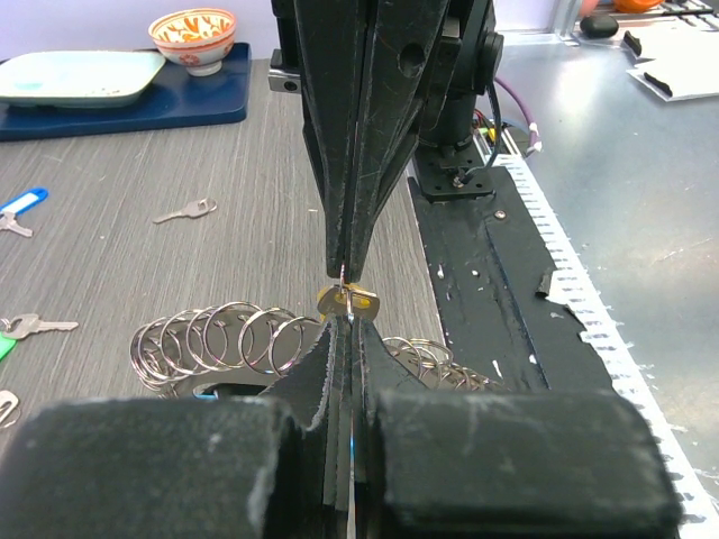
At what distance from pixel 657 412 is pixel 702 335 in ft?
0.271

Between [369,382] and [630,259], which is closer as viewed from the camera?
[369,382]

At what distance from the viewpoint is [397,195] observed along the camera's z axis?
0.432 meters

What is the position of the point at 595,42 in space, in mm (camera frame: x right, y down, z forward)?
(358, -349, 662)

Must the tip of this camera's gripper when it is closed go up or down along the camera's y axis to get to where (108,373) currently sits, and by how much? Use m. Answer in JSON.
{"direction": "down", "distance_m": 0.053}

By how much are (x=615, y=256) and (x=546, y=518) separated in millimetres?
400

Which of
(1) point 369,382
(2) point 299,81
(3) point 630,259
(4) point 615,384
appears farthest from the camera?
(3) point 630,259

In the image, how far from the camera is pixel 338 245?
0.530ft

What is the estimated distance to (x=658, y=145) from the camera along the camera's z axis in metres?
0.479

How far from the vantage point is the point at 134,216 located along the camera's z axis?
0.419 meters

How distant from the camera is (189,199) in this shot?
1.427 feet

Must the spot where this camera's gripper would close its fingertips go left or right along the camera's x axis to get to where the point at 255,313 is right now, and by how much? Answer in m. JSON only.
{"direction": "left", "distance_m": 0.075}

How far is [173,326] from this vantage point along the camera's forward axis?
330mm

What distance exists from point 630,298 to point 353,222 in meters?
0.285

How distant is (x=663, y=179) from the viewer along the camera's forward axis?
1.445 ft

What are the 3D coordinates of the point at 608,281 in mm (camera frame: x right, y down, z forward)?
(200, 8, 354)

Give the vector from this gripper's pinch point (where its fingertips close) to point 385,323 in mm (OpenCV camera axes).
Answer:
(22, 21, 182)

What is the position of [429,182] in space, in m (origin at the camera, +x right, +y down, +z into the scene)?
(0.068, -0.088, 0.433)

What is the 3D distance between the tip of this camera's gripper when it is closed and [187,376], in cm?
19.8

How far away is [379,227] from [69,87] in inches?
17.86

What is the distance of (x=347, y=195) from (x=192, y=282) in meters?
0.249

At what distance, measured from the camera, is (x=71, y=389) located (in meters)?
0.300

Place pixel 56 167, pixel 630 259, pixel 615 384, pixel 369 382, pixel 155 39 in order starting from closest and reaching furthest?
pixel 369 382 < pixel 615 384 < pixel 630 259 < pixel 56 167 < pixel 155 39

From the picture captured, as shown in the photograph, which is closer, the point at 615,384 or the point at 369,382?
the point at 369,382

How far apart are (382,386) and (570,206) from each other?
0.393m

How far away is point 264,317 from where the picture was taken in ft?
1.101

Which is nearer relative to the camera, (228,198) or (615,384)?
(615,384)
